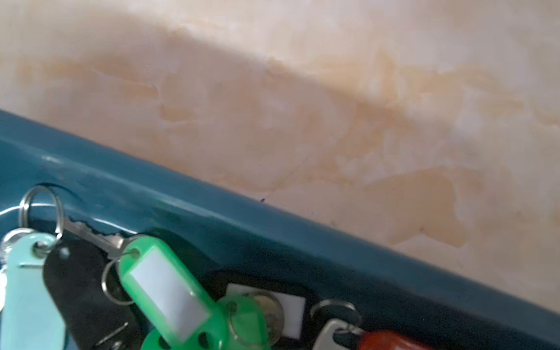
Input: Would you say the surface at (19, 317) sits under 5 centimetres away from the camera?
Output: No
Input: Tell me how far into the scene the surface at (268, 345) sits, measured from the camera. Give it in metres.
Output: Roughly 0.111 metres
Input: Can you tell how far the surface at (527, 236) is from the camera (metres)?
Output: Roughly 0.144 metres
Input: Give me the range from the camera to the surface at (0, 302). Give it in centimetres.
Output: Roughly 10.6 centimetres
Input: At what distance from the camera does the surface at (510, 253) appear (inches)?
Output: Roughly 5.6 inches
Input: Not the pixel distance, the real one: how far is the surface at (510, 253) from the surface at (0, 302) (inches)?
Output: Roughly 7.9 inches
